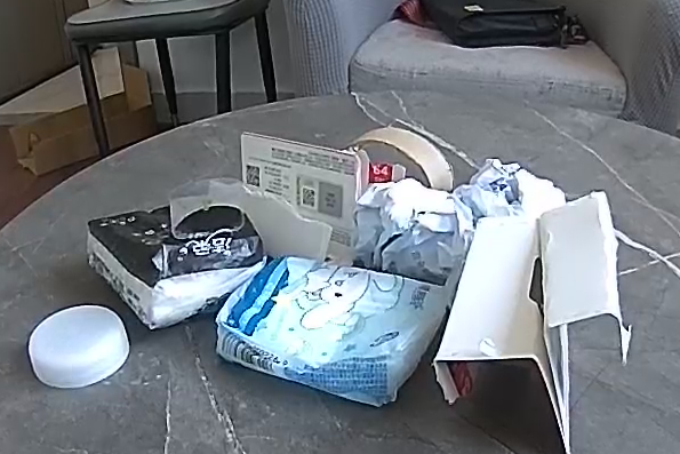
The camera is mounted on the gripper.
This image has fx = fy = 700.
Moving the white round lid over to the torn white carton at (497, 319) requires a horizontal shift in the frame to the right.
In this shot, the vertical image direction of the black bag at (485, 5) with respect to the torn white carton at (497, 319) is up.
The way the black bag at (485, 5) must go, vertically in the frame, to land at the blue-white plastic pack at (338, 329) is down.
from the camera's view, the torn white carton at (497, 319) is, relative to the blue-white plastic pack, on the right.
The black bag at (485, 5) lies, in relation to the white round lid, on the right side of it in the image.
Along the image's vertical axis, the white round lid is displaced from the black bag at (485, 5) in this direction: down.
